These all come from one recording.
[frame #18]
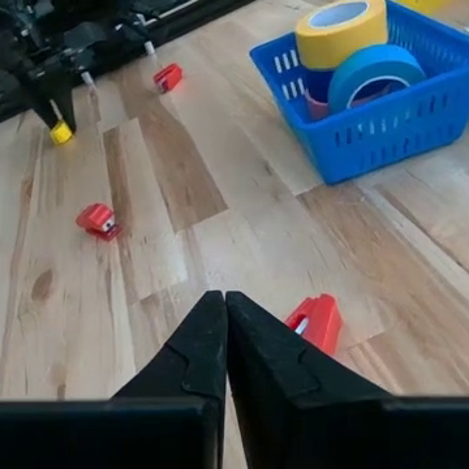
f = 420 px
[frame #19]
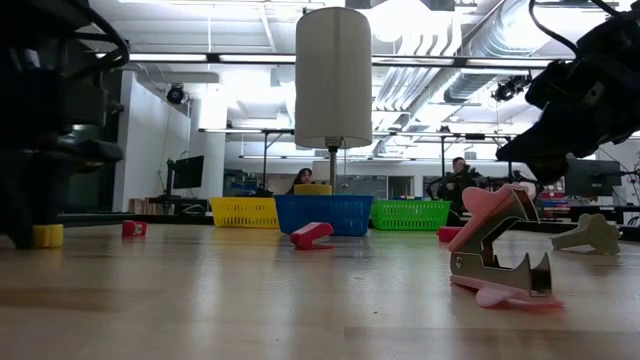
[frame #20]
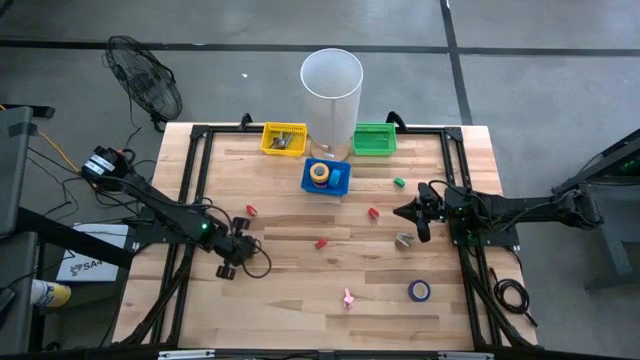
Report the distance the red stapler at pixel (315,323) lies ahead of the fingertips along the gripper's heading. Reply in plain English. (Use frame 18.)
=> Counting only the direction the gripper points, the red stapler at pixel (315,323) is ahead of the jaw tips by 7.6 cm.
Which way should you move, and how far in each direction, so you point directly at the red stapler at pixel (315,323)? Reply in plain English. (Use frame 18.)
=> Pointing the fingers straight at the red stapler at pixel (315,323) calls for a shift of 5.0 cm to the right and 5.3 cm down.
